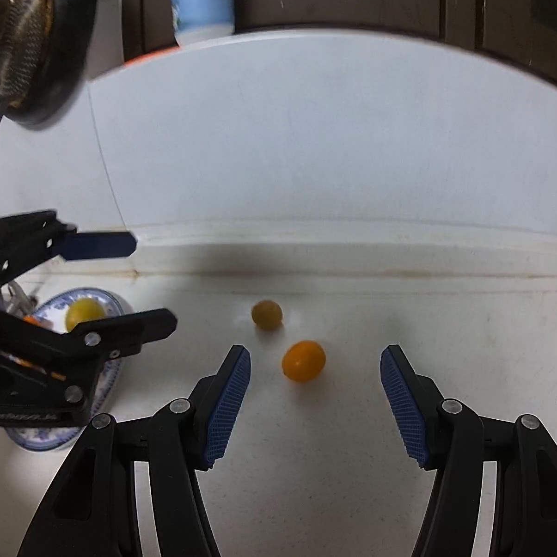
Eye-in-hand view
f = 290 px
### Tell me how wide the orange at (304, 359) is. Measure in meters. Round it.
0.03 meters

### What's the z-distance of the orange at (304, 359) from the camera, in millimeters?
202 millimeters

